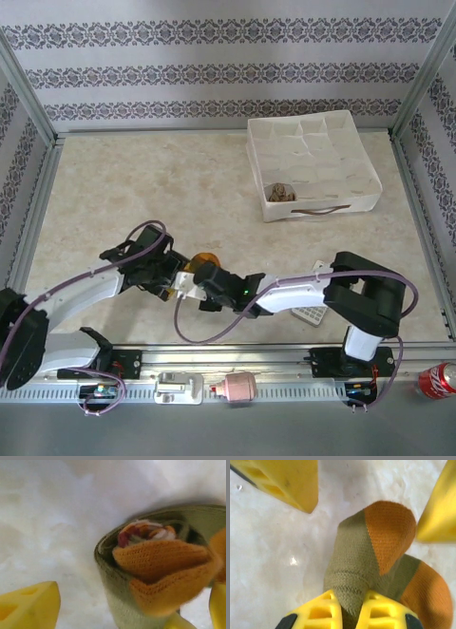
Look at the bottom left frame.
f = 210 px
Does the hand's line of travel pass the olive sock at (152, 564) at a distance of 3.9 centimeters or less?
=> yes
